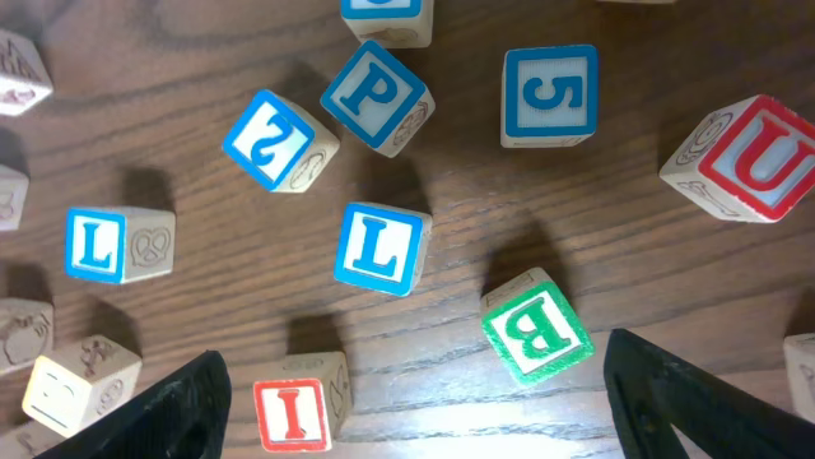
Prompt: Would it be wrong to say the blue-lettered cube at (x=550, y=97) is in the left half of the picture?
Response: Yes

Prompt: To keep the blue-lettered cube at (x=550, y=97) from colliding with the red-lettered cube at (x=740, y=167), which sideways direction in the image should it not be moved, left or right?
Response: Right

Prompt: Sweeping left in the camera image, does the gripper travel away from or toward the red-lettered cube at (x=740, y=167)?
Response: Away from

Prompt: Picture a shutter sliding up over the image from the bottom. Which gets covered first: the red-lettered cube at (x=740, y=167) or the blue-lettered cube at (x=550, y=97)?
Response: The red-lettered cube

